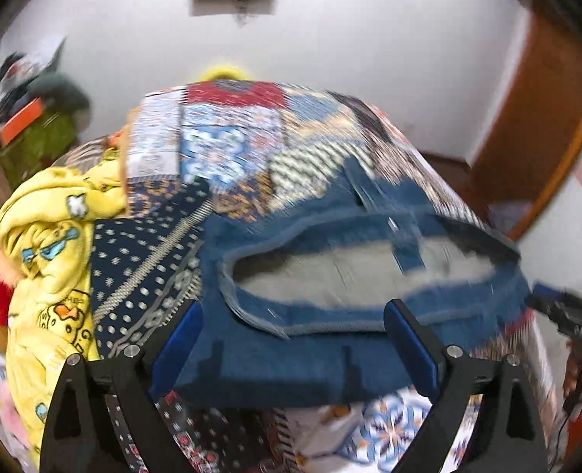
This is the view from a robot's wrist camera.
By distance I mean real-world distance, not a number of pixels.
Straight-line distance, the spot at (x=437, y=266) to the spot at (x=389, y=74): 149 centimeters.
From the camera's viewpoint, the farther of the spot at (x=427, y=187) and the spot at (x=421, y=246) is the spot at (x=427, y=187).
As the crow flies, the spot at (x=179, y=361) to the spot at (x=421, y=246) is 31 centimeters.
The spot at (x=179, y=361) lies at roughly 8 centimeters from the camera.
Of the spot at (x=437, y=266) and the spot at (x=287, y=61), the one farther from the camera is the spot at (x=287, y=61).
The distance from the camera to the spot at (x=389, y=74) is 117 centimeters.
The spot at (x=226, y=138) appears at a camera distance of 43 centimeters.
